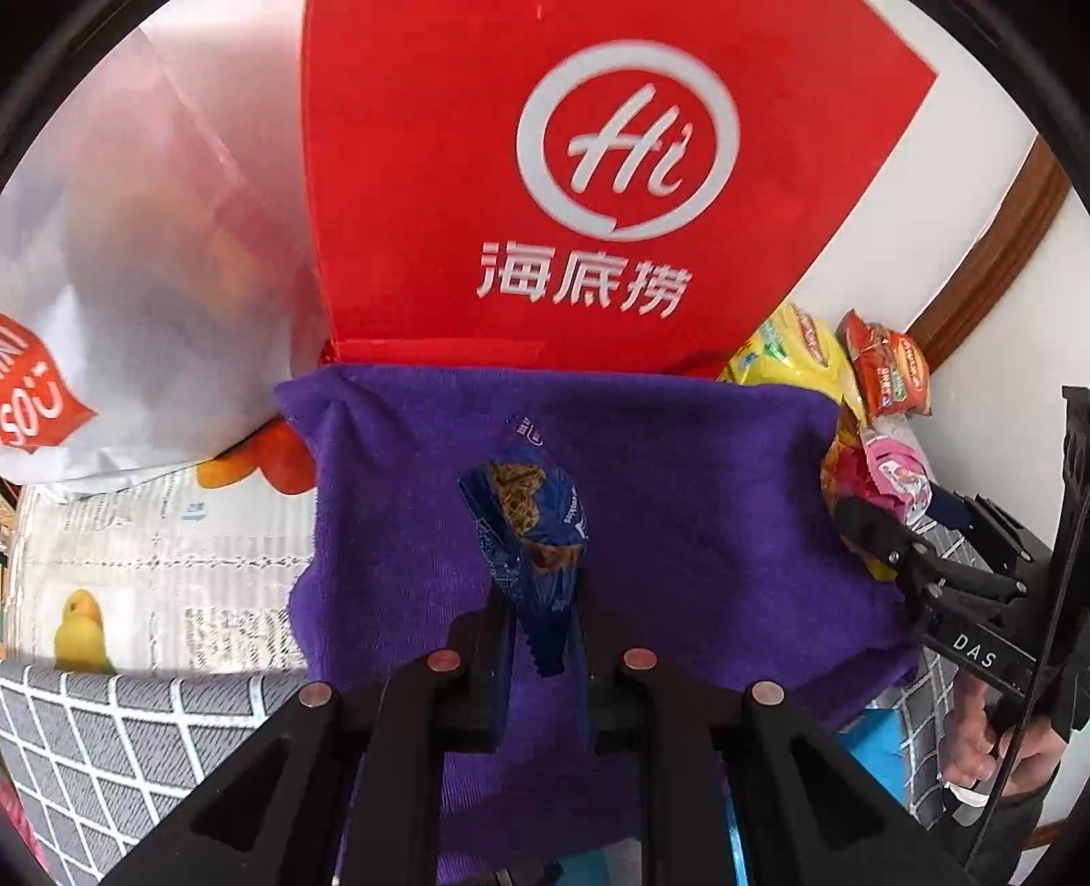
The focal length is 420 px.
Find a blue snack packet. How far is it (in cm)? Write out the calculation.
Position in the image: (520, 496)
Endpoints: (487, 563), (585, 529)
Span in the image = √((585 - 487)² + (563 - 529)²) = 104 px
Physical span ≈ 2.5 cm
Depth = focal length · physical span / span in the image = 420 · 2.5 / 104 = 10.1 cm
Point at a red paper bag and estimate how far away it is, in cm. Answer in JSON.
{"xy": [539, 182], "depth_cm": 12.3}
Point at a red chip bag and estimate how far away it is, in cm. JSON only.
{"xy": [887, 361], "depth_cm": 33.7}
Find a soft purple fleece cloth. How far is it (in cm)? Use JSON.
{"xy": [717, 552], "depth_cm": 21.3}
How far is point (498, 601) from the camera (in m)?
0.094
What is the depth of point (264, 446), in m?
0.191
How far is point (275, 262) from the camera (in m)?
0.149
